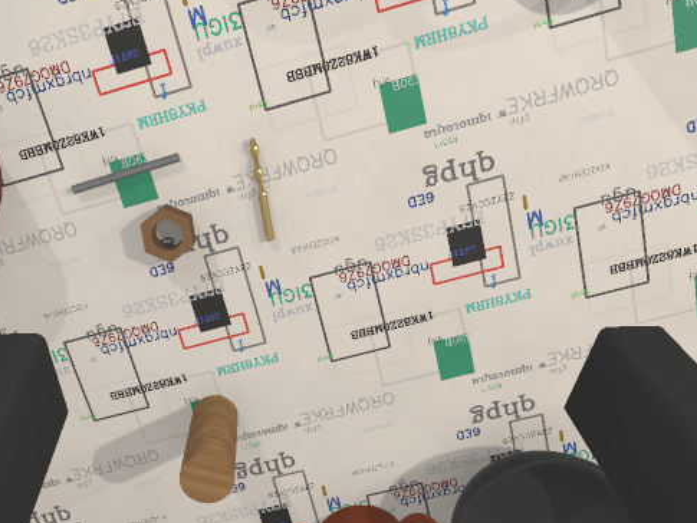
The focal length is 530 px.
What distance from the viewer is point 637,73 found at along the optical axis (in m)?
0.373

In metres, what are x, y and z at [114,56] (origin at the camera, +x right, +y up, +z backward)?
(-0.148, 0.129, -0.309)

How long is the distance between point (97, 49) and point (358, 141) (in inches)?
6.95

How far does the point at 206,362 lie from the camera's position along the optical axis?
1.218ft

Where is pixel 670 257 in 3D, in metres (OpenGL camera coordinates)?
(0.212, 0.003, -0.411)

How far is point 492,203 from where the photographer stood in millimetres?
378

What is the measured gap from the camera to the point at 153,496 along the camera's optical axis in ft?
1.284

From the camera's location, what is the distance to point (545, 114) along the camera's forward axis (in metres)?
0.369

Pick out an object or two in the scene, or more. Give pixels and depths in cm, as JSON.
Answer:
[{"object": "cylinder", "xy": [210, 450], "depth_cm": 31.5}, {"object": "nut", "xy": [157, 243], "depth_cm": 33.3}]

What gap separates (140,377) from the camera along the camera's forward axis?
0.365 meters

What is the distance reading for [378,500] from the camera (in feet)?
1.393

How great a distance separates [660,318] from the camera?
1.384 feet
